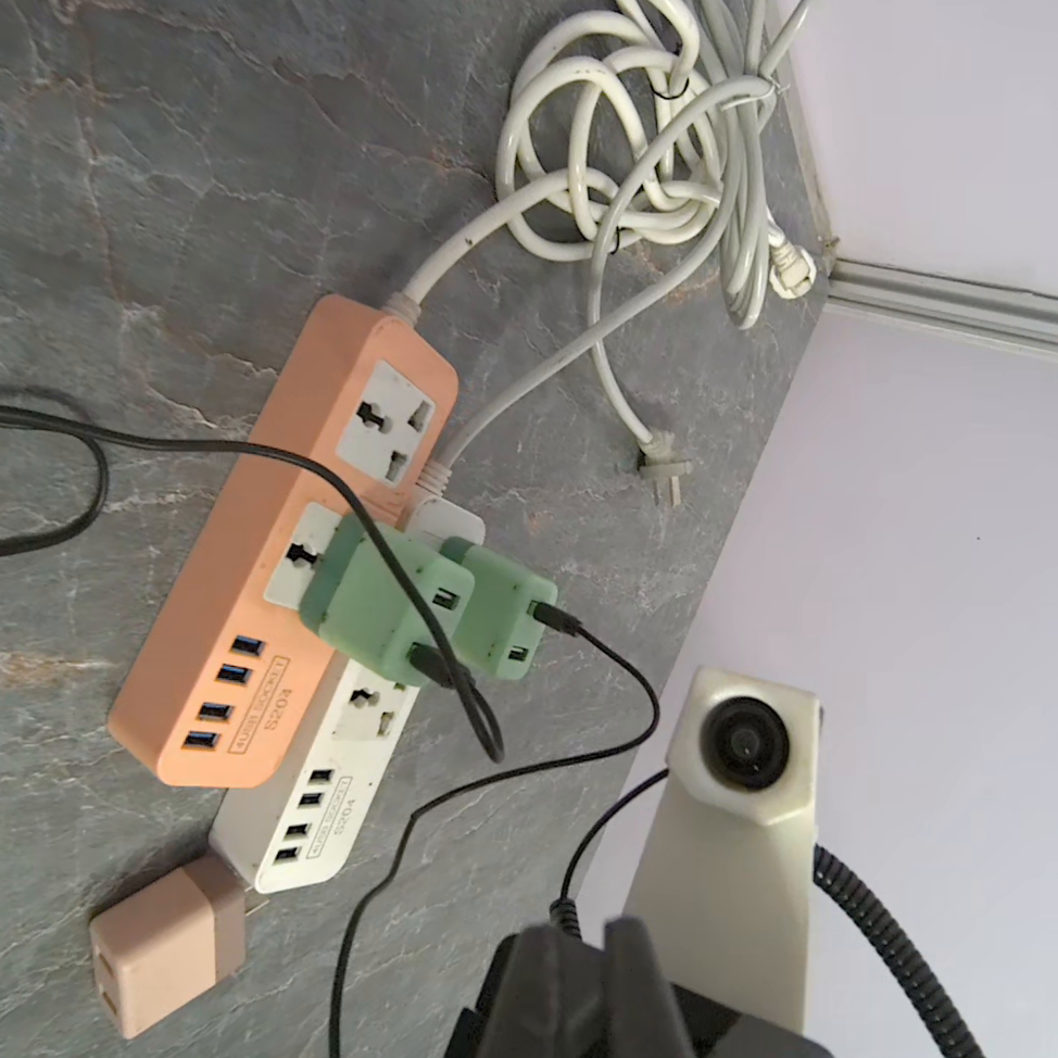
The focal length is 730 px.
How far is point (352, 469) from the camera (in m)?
0.249
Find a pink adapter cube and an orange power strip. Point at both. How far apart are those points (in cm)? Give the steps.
Pink adapter cube: pixel (166, 946), depth ~ 26.1 cm
Orange power strip: pixel (243, 584), depth ~ 23.1 cm
Offset across the image ~ 12.8 cm
Depth offset = 26.1 - 23.1 = 3.0 cm
Total distance = sqrt(offset across the image**2 + depth offset**2) = sqrt(12.8**2 + 3.0**2) = 13.1 cm
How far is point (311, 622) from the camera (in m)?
0.248
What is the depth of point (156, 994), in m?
0.264
